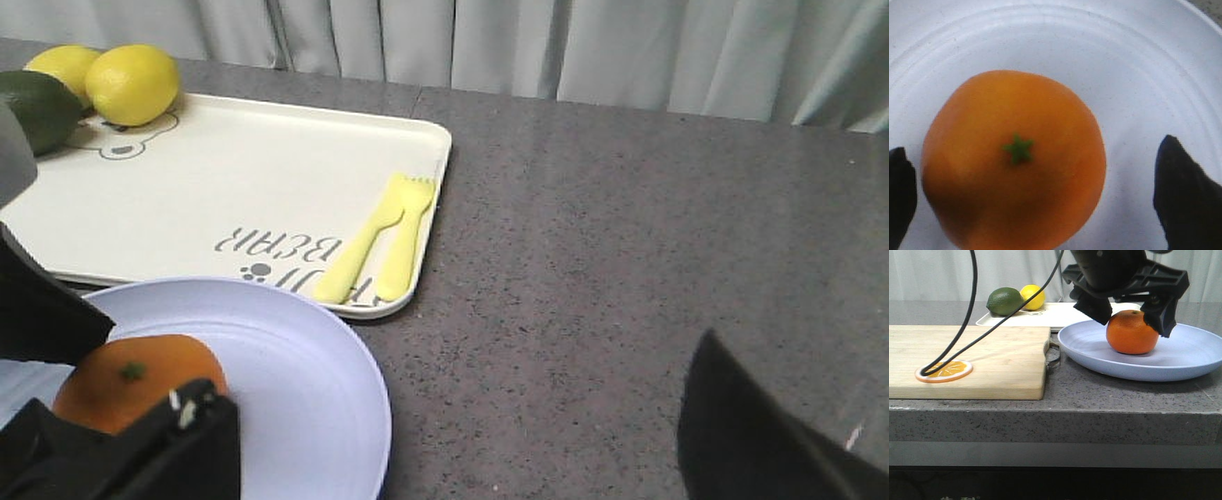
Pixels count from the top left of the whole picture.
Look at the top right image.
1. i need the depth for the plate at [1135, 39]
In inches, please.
7.4
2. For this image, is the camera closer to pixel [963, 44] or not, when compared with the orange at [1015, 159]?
no
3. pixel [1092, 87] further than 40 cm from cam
no
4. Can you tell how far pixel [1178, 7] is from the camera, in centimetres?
17.5
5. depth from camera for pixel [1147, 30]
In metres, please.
0.185
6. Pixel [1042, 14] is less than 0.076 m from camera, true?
no
